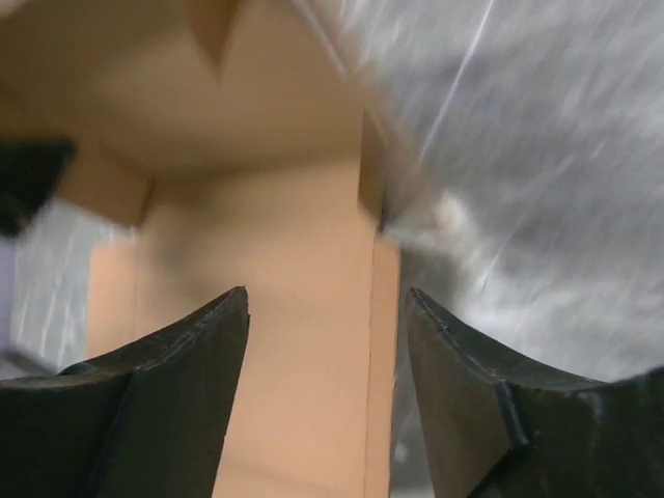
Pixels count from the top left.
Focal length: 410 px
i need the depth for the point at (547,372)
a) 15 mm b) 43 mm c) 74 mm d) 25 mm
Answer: c)
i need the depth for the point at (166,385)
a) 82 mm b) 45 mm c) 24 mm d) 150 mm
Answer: a)
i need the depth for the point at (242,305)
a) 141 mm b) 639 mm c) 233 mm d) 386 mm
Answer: a)
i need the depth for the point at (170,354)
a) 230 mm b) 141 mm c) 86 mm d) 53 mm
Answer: c)
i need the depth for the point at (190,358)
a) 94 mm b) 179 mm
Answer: a)
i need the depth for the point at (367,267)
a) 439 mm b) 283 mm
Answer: b)
